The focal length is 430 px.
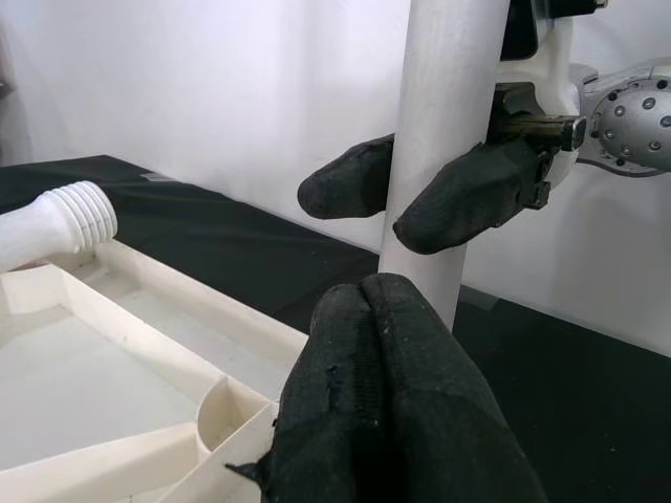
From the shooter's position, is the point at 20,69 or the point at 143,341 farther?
the point at 20,69

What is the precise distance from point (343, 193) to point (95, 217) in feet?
0.866

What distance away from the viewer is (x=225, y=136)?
615 millimetres

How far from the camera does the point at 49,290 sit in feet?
1.137

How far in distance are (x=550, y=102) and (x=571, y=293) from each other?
0.255 m

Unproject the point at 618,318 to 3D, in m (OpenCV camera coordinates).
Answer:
(0.249, 0.057, 0.379)

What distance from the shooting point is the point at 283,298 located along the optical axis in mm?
416

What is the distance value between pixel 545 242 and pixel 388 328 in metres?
0.373

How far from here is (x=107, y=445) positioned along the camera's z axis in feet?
0.641

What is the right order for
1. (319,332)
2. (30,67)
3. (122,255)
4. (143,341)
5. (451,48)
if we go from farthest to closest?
1. (30,67)
2. (122,255)
3. (143,341)
4. (451,48)
5. (319,332)

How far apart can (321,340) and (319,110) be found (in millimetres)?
467

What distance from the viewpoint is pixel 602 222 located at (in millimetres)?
364

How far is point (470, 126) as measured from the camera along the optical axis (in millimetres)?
169

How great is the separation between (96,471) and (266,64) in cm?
47.1

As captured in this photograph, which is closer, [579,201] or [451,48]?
[451,48]

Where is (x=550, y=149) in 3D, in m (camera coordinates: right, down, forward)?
(0.091, -0.045, 0.182)

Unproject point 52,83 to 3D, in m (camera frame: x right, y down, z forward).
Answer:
(-0.569, -0.341, 0.848)

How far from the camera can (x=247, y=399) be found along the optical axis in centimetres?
23.0

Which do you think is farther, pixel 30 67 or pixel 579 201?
pixel 30 67

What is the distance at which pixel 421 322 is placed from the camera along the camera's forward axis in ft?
0.236

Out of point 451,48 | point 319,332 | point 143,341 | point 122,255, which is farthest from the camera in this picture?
point 122,255

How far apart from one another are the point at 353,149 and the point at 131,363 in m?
0.230

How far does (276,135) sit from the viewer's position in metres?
0.556
